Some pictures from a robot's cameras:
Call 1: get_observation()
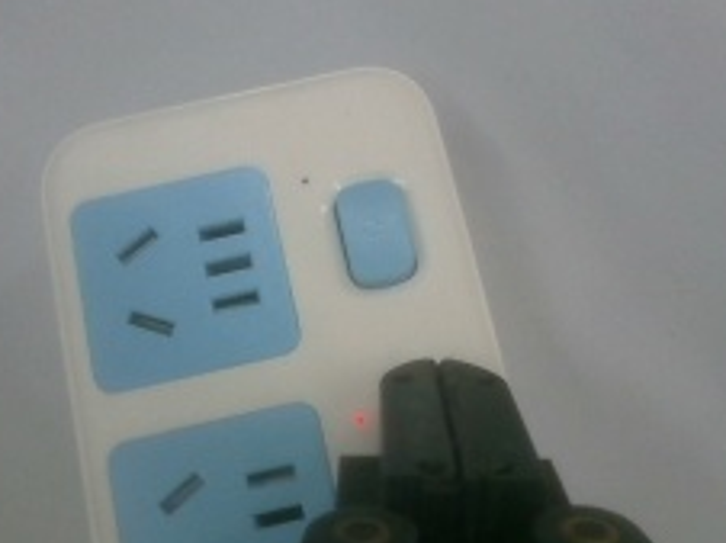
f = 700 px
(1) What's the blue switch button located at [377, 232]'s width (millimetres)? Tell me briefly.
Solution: It's about 12mm across.
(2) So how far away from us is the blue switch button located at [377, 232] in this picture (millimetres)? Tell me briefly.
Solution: The blue switch button located at [377, 232] sits about 114mm away.
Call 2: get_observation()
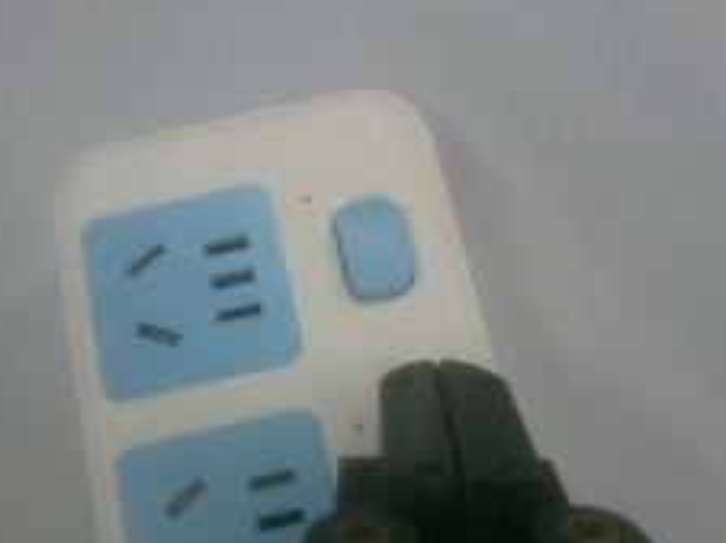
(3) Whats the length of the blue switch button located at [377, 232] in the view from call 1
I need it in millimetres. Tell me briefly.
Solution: I make the blue switch button located at [377, 232] in the view from call 1 about 18mm.
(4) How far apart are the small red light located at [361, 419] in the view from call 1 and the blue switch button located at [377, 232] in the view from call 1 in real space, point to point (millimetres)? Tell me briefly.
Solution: Roughly 31mm in a straight line.
